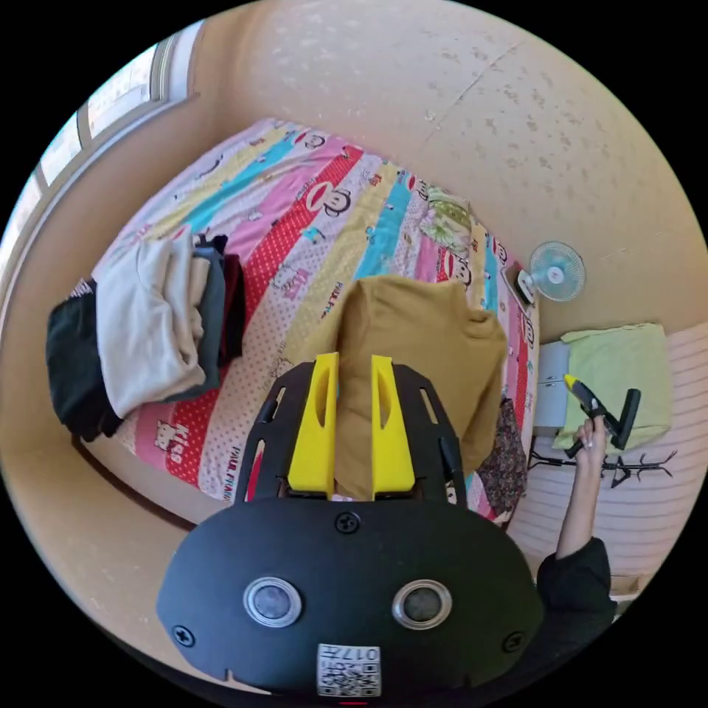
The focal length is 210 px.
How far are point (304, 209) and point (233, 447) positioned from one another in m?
0.594

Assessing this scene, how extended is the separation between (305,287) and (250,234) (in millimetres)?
202

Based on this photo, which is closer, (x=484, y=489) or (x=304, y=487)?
(x=304, y=487)

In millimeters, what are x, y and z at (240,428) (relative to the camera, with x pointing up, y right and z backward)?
(-127, -223, -345)

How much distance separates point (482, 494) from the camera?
53.3 cm

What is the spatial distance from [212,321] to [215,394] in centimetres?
16.5

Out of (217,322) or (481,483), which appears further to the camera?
(481,483)

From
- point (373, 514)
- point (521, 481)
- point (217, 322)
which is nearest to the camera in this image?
point (373, 514)

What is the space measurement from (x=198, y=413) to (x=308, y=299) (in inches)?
12.88

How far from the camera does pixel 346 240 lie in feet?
1.607

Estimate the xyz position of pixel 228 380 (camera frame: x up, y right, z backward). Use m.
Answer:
(-0.035, -0.246, -0.352)

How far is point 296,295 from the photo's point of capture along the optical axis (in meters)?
0.425

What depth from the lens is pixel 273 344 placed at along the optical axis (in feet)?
1.291

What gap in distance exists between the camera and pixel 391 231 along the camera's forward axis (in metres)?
0.554

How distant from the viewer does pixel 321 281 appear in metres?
0.449

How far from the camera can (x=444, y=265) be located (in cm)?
61.0

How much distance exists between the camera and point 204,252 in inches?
9.28

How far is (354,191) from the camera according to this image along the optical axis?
530 millimetres

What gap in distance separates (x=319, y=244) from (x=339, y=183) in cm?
28.7

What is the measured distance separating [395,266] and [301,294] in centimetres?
27.9

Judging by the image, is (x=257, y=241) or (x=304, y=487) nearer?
(x=304, y=487)

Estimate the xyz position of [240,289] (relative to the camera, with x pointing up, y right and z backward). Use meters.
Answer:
(0.142, -0.232, -0.358)

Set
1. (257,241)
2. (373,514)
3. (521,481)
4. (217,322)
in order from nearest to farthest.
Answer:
(373,514)
(217,322)
(257,241)
(521,481)
